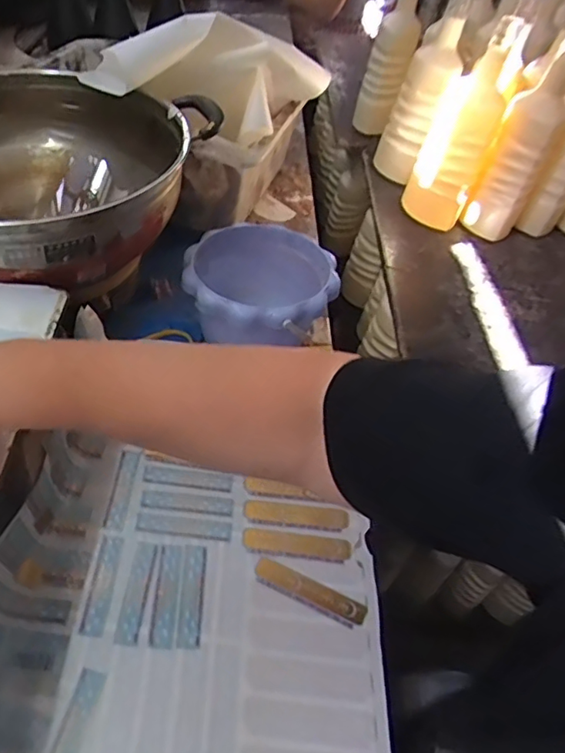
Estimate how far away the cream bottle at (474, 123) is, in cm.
75.8
